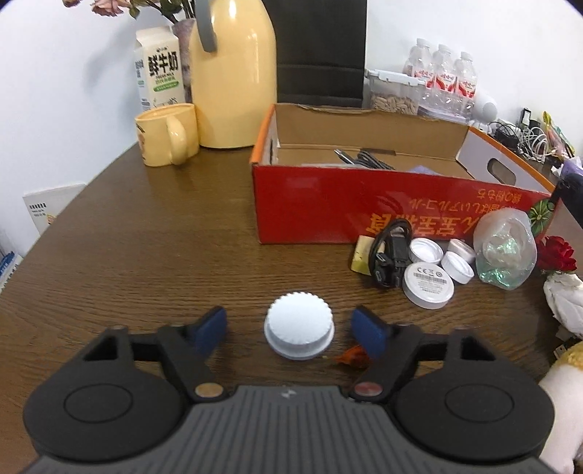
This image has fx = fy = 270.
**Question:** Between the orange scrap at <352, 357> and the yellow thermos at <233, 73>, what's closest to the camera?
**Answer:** the orange scrap

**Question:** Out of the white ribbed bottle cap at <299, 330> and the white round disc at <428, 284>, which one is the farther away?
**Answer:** the white round disc

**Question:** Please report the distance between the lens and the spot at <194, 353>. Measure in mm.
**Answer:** roughly 78 mm

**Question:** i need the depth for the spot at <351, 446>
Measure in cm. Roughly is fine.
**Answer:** roughly 4 cm

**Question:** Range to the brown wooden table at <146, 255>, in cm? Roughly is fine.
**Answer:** roughly 22 cm

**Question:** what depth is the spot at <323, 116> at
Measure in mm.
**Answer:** roughly 361 mm

